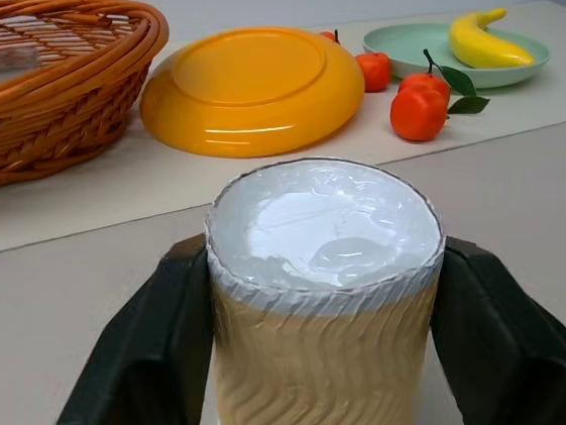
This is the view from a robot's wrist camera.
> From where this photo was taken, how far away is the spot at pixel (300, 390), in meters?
0.077 m
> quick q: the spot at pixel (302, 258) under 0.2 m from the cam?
Yes
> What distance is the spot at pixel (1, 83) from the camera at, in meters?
0.197 m
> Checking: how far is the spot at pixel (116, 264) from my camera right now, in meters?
0.197 m
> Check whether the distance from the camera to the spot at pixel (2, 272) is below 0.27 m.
Yes
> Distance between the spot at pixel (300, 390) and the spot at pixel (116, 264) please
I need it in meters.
0.149 m
